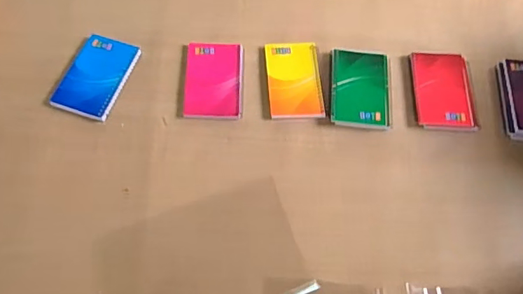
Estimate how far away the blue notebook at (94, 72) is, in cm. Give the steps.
Edges: (115, 39), (75, 113)
Real size ≈ 12.4 cm
Size in pixels = √((115 − 75)² + (113 − 39)²) = 84 px
Focal length ≈ 460 px
Depth = focal length × real size / size in pixels = 460 × 12.4 / 84 = 67.9 cm
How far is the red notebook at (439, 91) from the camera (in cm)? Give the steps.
Edges: (443, 53), (443, 129)
Real size ≈ 11.7 cm
Size in pixels = 129 − 53 = 76 px
Depth = focal length × real size / size in pixels = 460 × 11.7 / 76 = 70.8 cm
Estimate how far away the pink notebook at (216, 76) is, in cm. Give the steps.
Edges: (212, 43), (212, 118)
Real size ≈ 11.1 cm
Size in pixels = 118 − 43 = 75 px
Depth = focal length × real size / size in pixels = 460 × 11.1 / 75 = 68.1 cm
